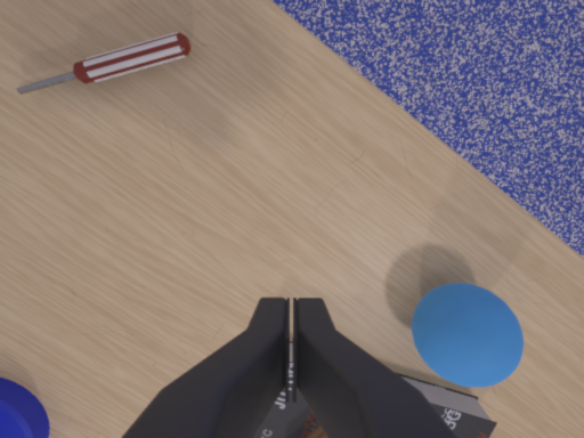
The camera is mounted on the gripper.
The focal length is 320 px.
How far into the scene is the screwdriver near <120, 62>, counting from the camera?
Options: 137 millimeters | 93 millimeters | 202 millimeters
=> 202 millimeters
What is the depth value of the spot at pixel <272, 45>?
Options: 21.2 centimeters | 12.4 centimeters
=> 21.2 centimeters
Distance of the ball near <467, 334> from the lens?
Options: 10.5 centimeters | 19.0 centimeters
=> 19.0 centimeters
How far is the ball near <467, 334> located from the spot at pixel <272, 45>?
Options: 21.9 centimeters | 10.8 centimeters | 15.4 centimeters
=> 21.9 centimeters
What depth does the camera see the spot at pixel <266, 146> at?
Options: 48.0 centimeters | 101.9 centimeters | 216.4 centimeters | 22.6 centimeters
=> 22.6 centimeters
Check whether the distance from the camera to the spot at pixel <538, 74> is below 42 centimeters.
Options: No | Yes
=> No
